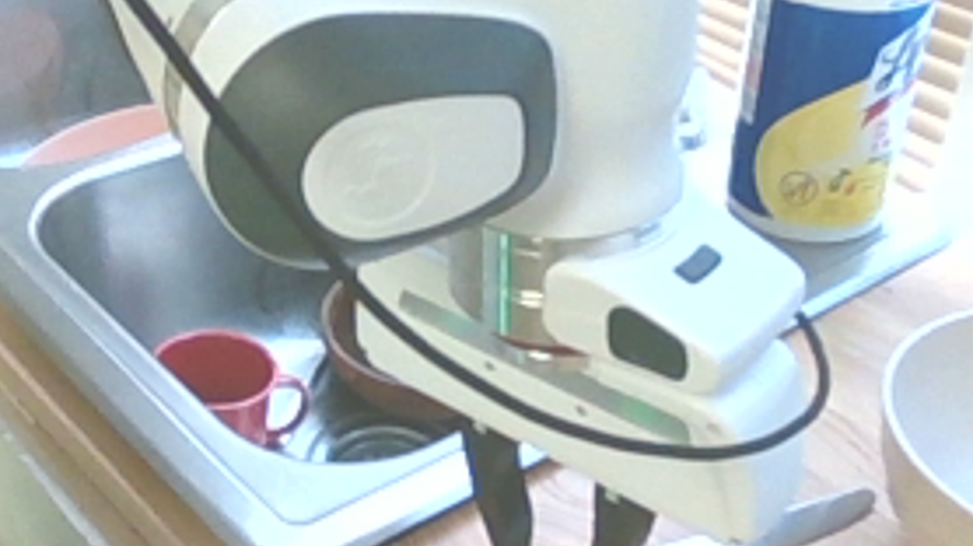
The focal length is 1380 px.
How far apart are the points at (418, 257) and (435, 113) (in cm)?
15.9
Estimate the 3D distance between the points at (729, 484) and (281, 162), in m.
0.203
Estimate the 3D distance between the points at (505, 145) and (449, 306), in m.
0.151
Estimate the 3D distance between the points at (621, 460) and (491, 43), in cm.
19.1
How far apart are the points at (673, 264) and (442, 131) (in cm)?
11.6
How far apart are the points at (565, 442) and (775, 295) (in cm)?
10.9
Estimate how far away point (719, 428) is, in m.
0.473
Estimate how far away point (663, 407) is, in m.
0.502
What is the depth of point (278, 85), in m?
0.392
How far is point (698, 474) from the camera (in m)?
0.502
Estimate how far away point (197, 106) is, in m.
0.413
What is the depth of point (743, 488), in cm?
48.4
